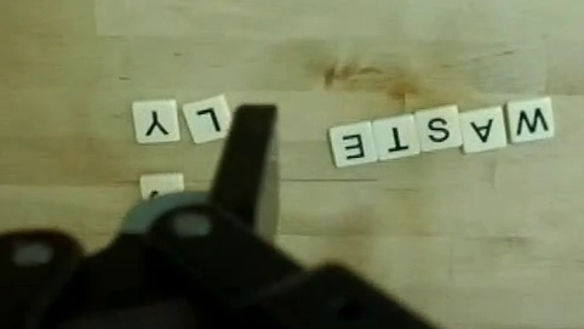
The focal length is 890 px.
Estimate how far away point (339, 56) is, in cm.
37.7
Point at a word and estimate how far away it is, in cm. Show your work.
Pixel: (433, 130)
Endpoints: (330, 143), (552, 119)
Size in the image = √((552 − 330)² + (143 − 119)²) = 223 px
Physical size ≈ 9.7 cm
Distance from the camera = focal length × physical size / size in the image = 890 × 9.7 / 223 = 38.7 cm
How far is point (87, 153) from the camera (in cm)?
38.9
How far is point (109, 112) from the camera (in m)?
0.383
